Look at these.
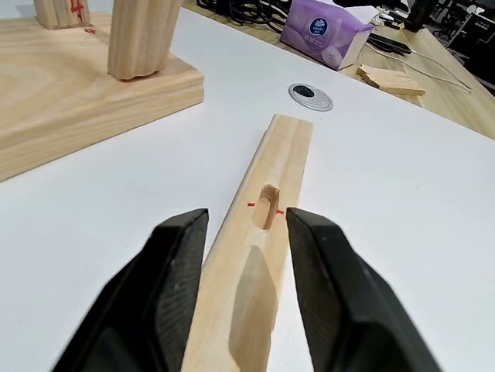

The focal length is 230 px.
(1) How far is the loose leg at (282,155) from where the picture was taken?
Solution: ~16.9 centimetres.
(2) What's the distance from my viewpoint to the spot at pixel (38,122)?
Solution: ~12.5 centimetres.
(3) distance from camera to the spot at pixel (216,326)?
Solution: ~9.3 centimetres.
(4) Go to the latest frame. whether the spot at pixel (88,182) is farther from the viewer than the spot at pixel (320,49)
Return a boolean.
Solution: False
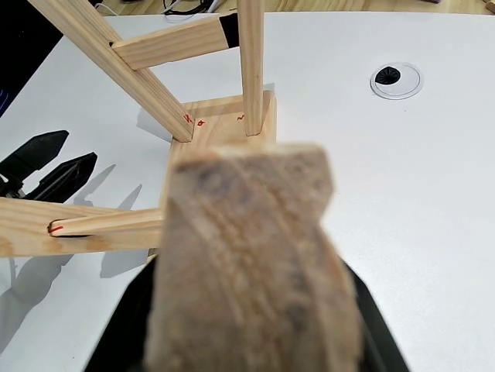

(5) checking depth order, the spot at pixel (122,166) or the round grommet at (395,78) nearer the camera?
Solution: The round grommet at (395,78).
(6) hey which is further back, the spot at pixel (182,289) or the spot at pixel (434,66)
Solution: The spot at pixel (434,66).
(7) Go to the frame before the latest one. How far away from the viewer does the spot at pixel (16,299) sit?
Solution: ~9.6 centimetres.
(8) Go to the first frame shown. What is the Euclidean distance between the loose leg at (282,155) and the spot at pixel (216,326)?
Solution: ~11.8 centimetres.
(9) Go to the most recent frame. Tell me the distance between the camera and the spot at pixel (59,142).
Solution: ~26.9 centimetres.
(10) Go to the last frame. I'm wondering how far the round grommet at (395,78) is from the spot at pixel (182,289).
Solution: ~34.1 centimetres.
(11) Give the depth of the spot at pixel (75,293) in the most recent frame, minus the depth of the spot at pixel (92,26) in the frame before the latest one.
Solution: 8.8 centimetres.
